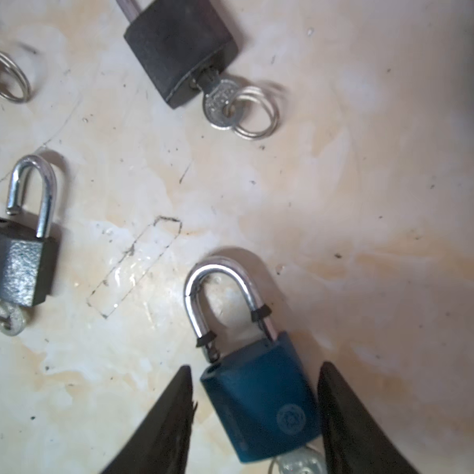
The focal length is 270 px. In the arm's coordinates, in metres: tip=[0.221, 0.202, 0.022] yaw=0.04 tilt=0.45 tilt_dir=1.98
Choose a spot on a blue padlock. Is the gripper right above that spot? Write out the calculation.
Blue padlock: pixel (254, 382)
Where the gripper would land: (250, 383)
Offset right in the image ≈ 0.002 m
Offset up in the image ≈ 0.001 m
Image right, in the arm's axes = (cos(yaw), sin(yaw)) = (cos(0.04), sin(0.04)) = (0.999, 0.040)
Image up, in the arm's axes = (-sin(yaw), cos(yaw)) = (-0.040, 0.999)
Move = offset right · image right + offset up · image up = 0.002 · (0.999, 0.040) + 0.001 · (-0.040, 0.999) = (0.002, 0.001) m
Target = tip + move = (0.221, 0.202) + (0.002, 0.001) = (0.223, 0.203) m
Distance to move = √(0.002² + 0.001²) = 0.002 m
Lined up (within 0.02 m)? 0.002 < 0.02, so yes
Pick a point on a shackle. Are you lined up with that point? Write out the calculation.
Shackle: pixel (215, 264)
Where the gripper would land: (250, 383)
Offset right in the image ≈ -0.015 m
Offset up in the image ≈ 0.039 m
Image right, in the arm's axes = (cos(yaw), sin(yaw)) = (cos(0.04), sin(0.04)) = (0.999, 0.040)
Image up, in the arm's axes = (-sin(yaw), cos(yaw)) = (-0.040, 0.999)
Move = offset right · image right + offset up · image up = -0.015 · (0.999, 0.040) + 0.039 · (-0.040, 0.999) = (-0.017, 0.038) m
Target = tip + move = (0.221, 0.202) + (-0.017, 0.038) = (0.204, 0.240) m
Distance to move = √((-0.017)² + 0.038²) = 0.042 m
Lined up (within 0.02 m)? 0.042 ≥ 0.02, so no
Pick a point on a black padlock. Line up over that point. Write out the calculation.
Black padlock: pixel (17, 251)
Where the gripper would land: (250, 383)
Offset right in the image ≈ -0.099 m
Offset up in the image ≈ 0.043 m
Image right, in the arm's axes = (cos(yaw), sin(yaw)) = (cos(0.04), sin(0.04)) = (0.999, 0.040)
Image up, in the arm's axes = (-sin(yaw), cos(yaw)) = (-0.040, 0.999)
Move = offset right · image right + offset up · image up = -0.099 · (0.999, 0.040) + 0.043 · (-0.040, 0.999) = (-0.101, 0.039) m
Target = tip + move = (0.221, 0.202) + (-0.101, 0.039) = (0.120, 0.241) m
Distance to move = √((-0.101)² + 0.039²) = 0.108 m
Lined up before moving (within 0.02 m)? 0.108 ≥ 0.02, so no
